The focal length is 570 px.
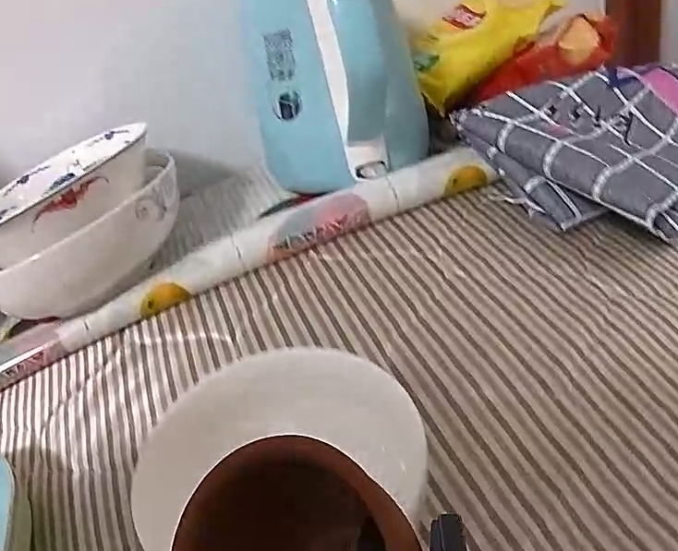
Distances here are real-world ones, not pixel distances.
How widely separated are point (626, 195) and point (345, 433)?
0.238 metres

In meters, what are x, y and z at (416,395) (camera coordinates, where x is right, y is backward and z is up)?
(0.041, -0.295, -0.064)

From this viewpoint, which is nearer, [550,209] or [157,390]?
[157,390]

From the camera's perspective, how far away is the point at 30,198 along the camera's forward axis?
473 millimetres

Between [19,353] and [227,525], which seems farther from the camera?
[19,353]

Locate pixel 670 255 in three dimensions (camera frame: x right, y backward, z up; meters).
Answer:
(0.227, -0.349, 0.023)

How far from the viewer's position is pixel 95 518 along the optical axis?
27.2 centimetres

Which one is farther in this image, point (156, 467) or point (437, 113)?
point (437, 113)

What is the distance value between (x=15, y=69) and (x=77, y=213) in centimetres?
20.6

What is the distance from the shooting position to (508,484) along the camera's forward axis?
0.240m

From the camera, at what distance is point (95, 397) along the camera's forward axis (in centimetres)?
34.8

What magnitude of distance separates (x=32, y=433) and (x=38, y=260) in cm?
11.4

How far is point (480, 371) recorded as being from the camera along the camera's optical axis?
299mm

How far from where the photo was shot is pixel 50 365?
384mm

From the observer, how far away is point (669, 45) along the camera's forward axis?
606mm

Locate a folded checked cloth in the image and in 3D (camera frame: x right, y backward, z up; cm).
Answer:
(631, 154), at (21.2, -37.9, 9.9)

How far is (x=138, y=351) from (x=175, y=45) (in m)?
0.295

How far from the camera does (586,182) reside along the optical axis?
1.156ft
